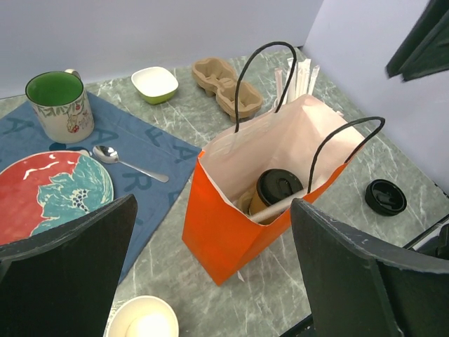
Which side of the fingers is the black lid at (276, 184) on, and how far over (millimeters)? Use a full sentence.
The side-to-side move that centers the gripper on the black lid at (276, 184) is 95 millimeters to the right.

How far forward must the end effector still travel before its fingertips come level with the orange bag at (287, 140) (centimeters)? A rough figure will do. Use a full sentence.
Looking down the gripper's axis, the fingertips are behind the orange bag at (287, 140) by 26 centimeters.

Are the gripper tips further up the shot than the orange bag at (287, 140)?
No.

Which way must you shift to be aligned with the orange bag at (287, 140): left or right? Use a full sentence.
Relative to the gripper, the orange bag at (287, 140) is on the right.

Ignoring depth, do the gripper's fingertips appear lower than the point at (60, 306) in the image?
No.

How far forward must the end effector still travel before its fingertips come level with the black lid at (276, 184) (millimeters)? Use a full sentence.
In the pointing direction, the distance still to close between the jaws and the black lid at (276, 184) is 202 millimeters.

